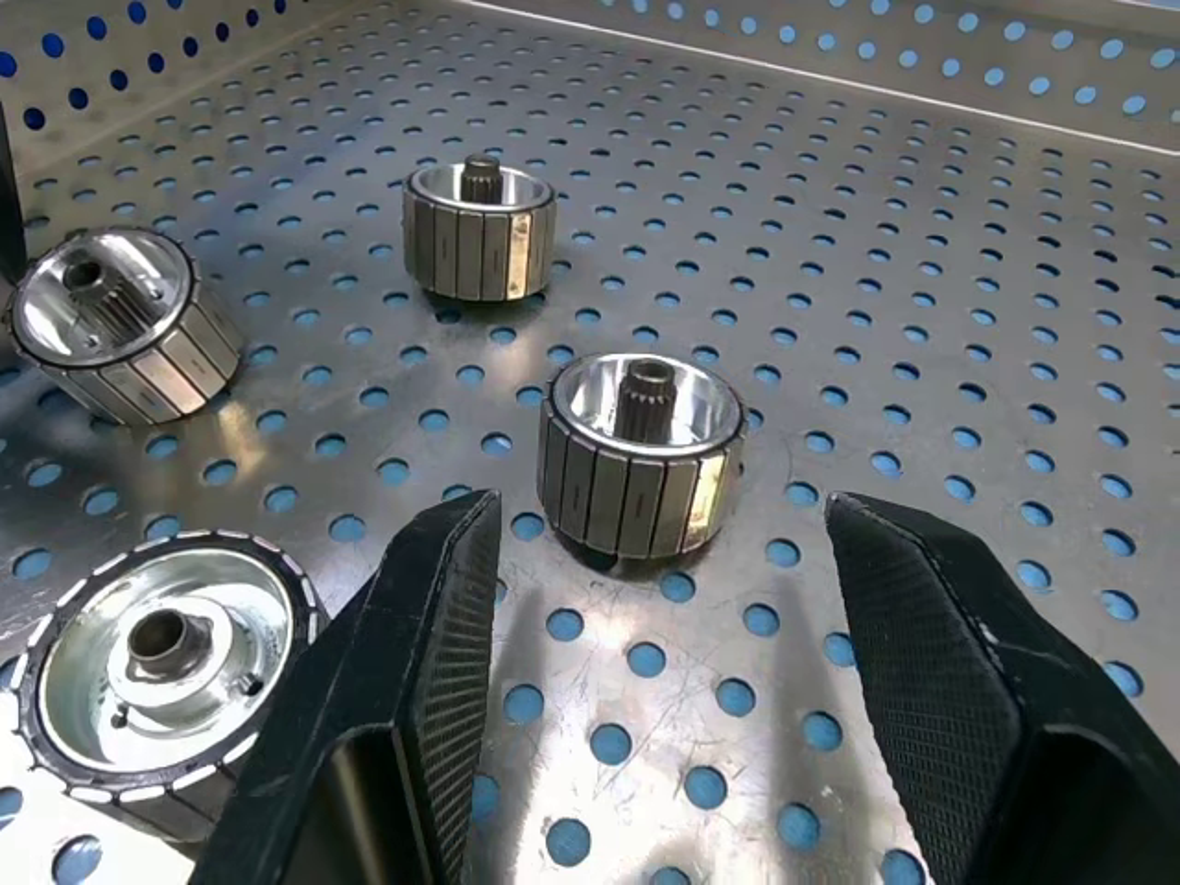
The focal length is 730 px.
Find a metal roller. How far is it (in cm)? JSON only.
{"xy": [640, 428], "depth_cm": 12.3}
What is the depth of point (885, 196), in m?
0.22
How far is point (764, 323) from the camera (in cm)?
18.1
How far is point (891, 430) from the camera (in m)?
0.16
